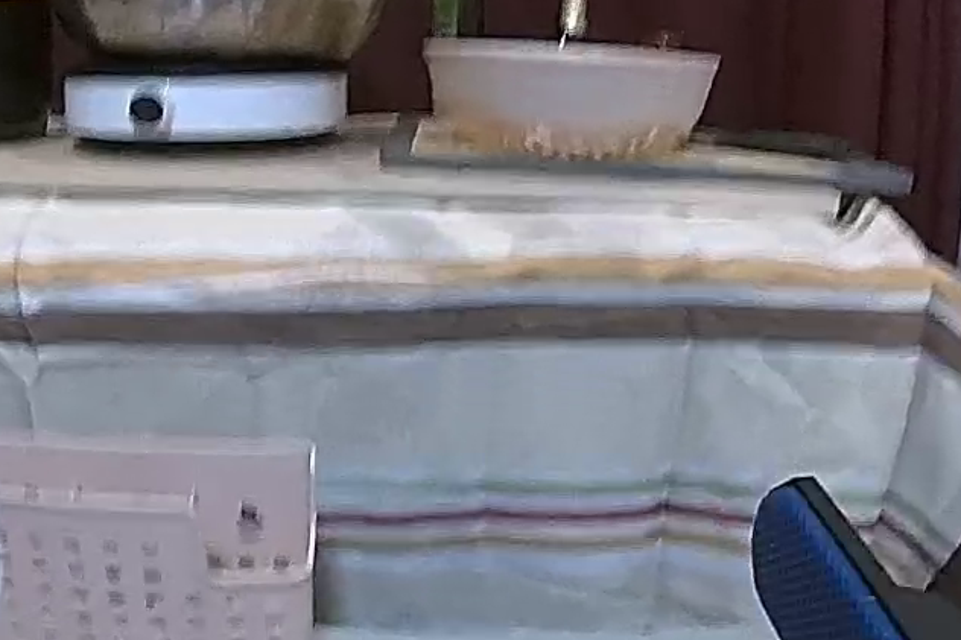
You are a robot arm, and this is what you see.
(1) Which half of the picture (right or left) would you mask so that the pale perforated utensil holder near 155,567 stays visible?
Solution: Right.
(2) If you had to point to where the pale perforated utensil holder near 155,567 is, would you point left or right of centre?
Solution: Left.
